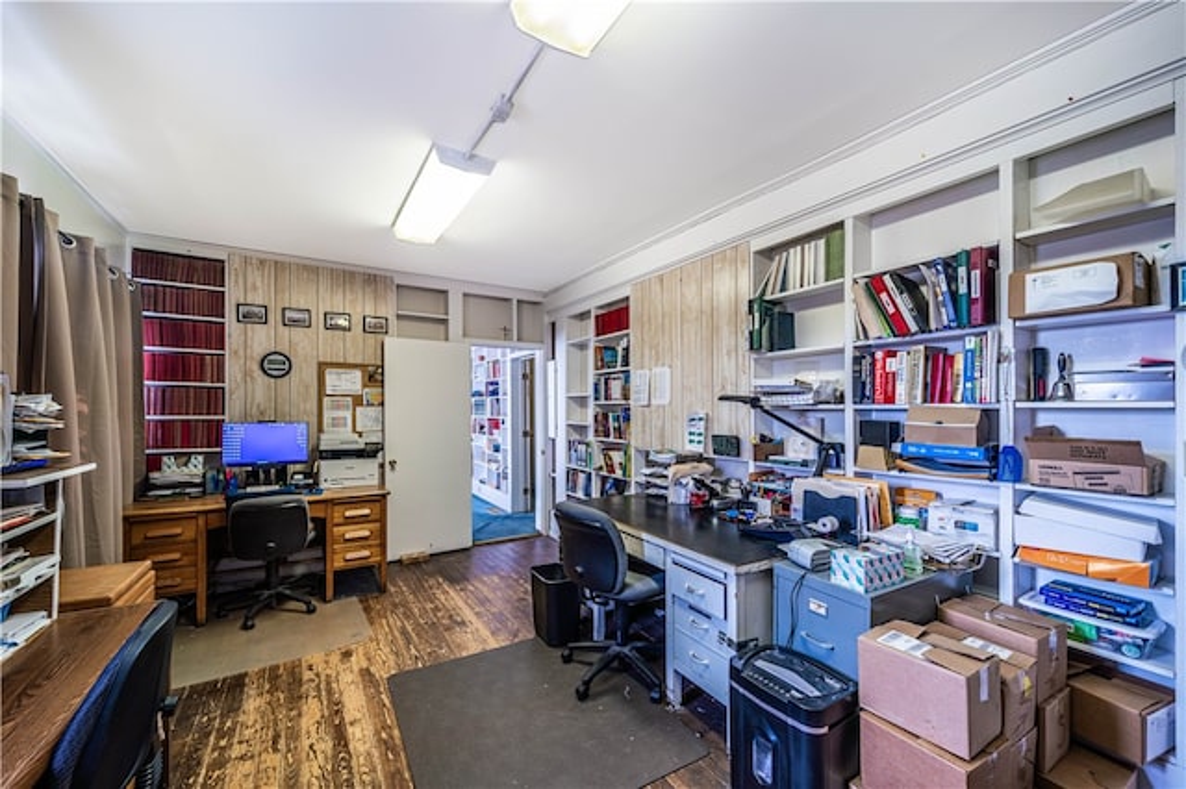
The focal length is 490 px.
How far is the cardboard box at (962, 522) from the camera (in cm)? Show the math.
Edges: (927, 508), (998, 531)
Actual size ≈ 31.4 cm
Apparent size = √((998 − 927)² + (531 − 508)²) = 75 px
Distance = focal length × actual size / apparent size = 490 × 31.4 / 75 = 205.1 cm
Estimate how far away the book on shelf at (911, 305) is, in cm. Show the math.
Edges: (895, 271), (926, 332)
Actual size ≈ 31.6 cm
Apparent size = √((926 − 895)² + (332 − 271)²) = 68 px
Distance = focal length × actual size / apparent size = 490 × 31.6 / 68 = 227.7 cm
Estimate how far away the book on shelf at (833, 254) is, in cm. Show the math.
Edges: (835, 228), (835, 280)
Actual size ≈ 27.4 cm
Apparent size = 280 − 228 = 52 px
Distance = focal length × actual size / apparent size = 490 × 27.4 / 52 = 258.2 cm
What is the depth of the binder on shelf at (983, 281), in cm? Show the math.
Edges: (983, 246), (983, 325)
Actual size ≈ 31.8 cm
Apparent size = 325 − 246 = 79 px
Distance = focal length × actual size / apparent size = 490 × 31.8 / 79 = 197.2 cm
